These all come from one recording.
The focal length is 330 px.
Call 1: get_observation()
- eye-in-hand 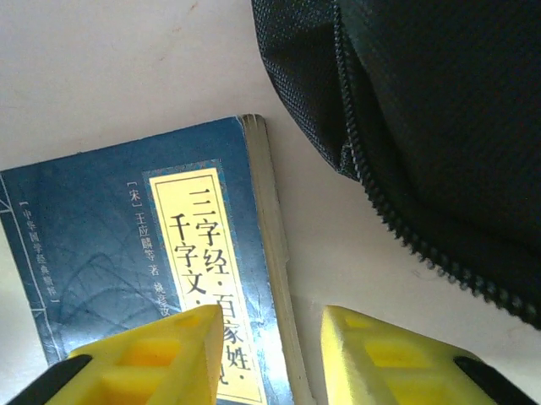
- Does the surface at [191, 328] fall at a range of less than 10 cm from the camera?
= yes
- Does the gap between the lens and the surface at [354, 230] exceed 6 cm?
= yes
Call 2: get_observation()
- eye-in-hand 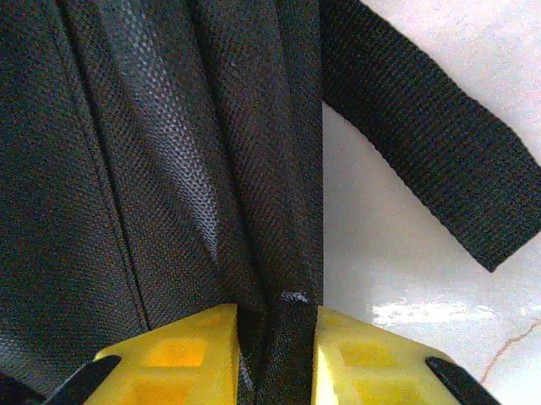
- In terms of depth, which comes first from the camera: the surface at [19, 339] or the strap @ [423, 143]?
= strap @ [423, 143]
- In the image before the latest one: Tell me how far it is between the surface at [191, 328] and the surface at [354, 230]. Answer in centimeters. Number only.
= 6.7
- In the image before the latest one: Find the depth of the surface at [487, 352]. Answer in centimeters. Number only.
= 11.6
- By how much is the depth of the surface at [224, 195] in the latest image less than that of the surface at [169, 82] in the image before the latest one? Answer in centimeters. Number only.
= 4.7
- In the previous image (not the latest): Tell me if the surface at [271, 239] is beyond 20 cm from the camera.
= no
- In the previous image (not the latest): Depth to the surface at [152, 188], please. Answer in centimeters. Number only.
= 11.9
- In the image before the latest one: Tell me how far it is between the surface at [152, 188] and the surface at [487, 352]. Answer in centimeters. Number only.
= 13.2
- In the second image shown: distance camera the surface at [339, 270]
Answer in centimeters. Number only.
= 11.5
